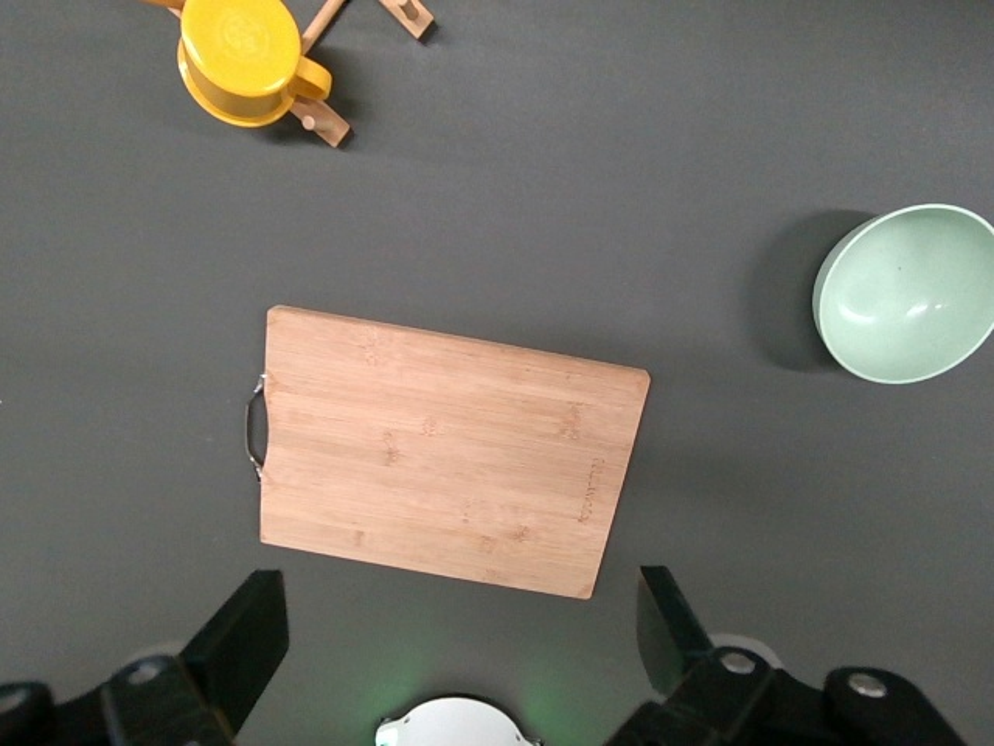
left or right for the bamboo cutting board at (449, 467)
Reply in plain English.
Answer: Horizontally, the bamboo cutting board at (449, 467) is offset from the gripper to the left.
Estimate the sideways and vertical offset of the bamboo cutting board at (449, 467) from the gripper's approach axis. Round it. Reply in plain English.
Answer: The in-plane displacement from the gripper axis to the bamboo cutting board at (449, 467) amounts to 1 in left and 2 in down.
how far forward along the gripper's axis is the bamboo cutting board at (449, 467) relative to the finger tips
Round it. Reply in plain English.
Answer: The along-axis distance from the fingertips to the bamboo cutting board at (449, 467) works out to 15 in.
